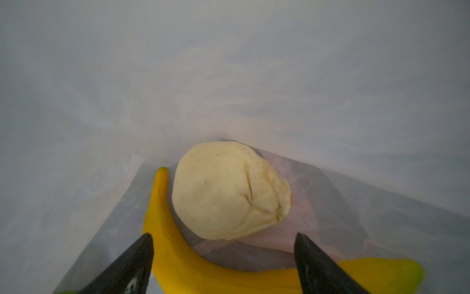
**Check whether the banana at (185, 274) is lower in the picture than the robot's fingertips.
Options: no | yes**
yes

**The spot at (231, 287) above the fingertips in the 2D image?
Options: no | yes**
no

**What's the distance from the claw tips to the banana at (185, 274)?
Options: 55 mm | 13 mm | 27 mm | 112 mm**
55 mm

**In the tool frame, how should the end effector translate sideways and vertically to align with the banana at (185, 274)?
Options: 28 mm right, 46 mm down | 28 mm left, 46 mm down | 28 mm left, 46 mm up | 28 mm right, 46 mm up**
28 mm left, 46 mm down

